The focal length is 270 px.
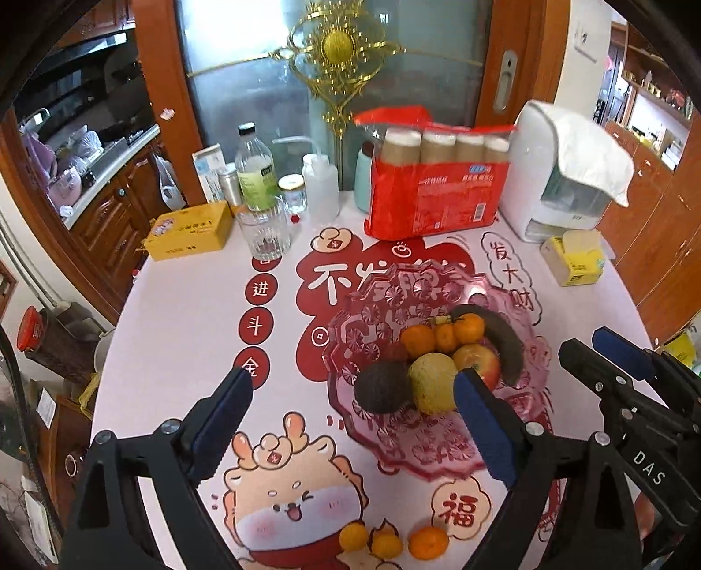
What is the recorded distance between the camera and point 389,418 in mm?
278

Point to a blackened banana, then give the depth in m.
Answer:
(500,339), 0.296 m

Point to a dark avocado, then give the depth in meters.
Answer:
[381, 386], 0.248 meters

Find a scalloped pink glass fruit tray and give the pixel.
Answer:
[378,453]

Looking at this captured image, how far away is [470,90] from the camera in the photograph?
42.6cm

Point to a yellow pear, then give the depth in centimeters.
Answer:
[432,381], 26.5 centimeters

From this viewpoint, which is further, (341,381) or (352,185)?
(352,185)

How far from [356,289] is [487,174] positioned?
31.7cm

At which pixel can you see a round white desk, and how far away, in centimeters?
(183,334), 36.8 centimeters

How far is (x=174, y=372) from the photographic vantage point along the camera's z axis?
32.8 cm

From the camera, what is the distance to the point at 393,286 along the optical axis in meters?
0.36

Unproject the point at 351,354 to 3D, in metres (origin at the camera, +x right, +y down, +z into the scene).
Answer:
(0.001, 0.080, 0.307)

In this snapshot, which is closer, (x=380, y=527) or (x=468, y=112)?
(x=380, y=527)

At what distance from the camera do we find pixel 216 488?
0.23m

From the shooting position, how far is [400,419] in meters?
0.29

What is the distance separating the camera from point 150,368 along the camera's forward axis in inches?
12.96

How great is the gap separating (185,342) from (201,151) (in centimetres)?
39.8

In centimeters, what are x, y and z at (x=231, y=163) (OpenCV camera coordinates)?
(-24.3, -25.2, 48.1)

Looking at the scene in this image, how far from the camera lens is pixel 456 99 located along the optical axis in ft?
1.47

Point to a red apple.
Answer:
(476, 362)

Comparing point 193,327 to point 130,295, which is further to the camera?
point 130,295

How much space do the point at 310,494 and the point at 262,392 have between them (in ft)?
0.48

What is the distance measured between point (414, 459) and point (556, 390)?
269 mm
